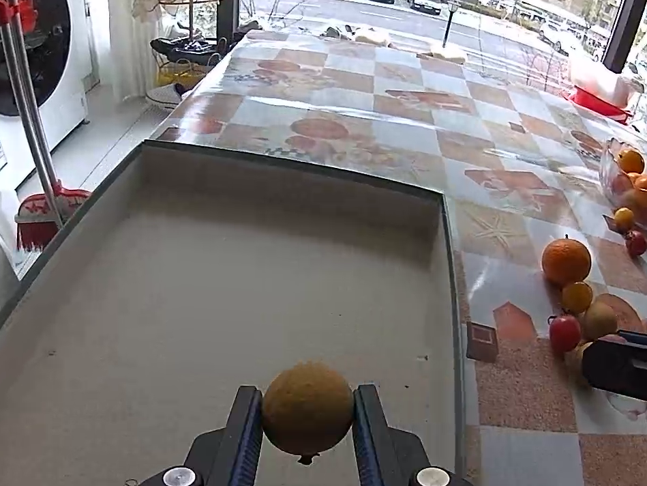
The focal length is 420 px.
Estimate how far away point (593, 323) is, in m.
0.225
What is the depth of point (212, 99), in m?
0.391
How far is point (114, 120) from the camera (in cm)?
142.1
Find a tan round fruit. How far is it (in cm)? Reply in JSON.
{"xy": [307, 410], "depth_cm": 10.7}
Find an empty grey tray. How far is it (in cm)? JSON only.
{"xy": [193, 302], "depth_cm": 22.0}
